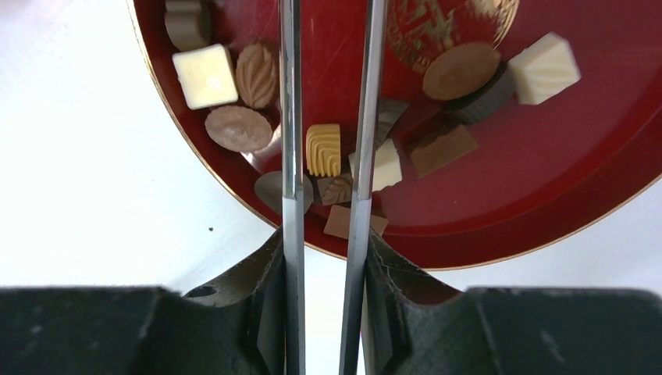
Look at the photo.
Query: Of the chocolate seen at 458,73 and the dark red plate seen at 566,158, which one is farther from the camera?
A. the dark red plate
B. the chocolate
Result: A
